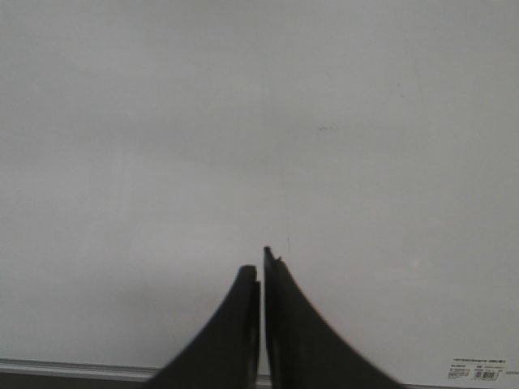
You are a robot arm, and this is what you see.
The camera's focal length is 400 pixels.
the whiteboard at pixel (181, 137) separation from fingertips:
184 mm
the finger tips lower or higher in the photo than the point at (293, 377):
higher
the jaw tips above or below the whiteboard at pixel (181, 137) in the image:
below
